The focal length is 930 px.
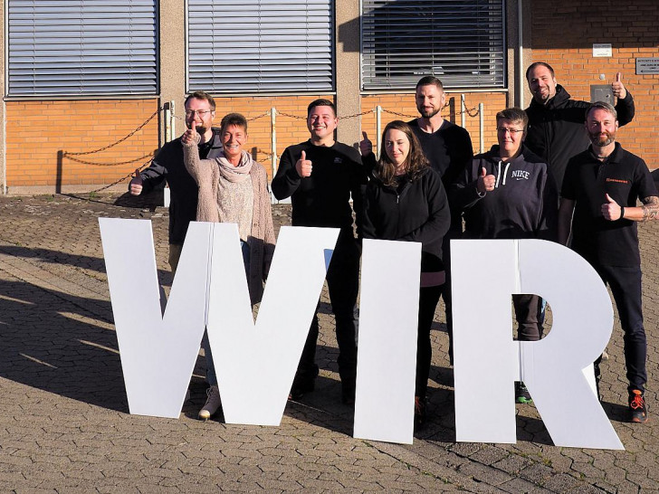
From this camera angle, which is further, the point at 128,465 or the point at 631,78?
the point at 631,78

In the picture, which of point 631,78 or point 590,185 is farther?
point 631,78

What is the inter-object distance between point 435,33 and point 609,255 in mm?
11148

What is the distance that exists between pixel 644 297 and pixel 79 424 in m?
5.66

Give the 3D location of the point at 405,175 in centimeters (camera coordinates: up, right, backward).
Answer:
(44, 46, -566)

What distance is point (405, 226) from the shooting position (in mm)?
5629

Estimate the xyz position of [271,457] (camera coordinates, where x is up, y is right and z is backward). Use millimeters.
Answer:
(-1149, -319, -5090)

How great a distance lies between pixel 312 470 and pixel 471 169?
218 centimetres

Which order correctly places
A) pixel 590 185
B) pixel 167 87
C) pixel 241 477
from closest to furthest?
pixel 241 477
pixel 590 185
pixel 167 87

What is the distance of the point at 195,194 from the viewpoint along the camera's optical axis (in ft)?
20.2

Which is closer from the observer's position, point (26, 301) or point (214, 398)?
point (214, 398)

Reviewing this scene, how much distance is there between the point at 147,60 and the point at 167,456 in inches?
473

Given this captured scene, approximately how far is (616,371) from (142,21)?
1169 centimetres

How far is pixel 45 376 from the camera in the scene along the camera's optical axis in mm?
6609

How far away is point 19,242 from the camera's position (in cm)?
1188

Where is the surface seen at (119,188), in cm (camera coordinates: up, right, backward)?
(100, -362, -1602)

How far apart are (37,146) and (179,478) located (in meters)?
12.5

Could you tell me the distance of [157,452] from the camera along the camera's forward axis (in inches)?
202

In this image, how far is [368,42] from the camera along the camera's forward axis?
52.9ft

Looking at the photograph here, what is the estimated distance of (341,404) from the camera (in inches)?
240

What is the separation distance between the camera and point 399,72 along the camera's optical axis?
53.1 feet

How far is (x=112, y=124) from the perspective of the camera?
631 inches

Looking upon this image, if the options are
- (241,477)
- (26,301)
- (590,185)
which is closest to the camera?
(241,477)
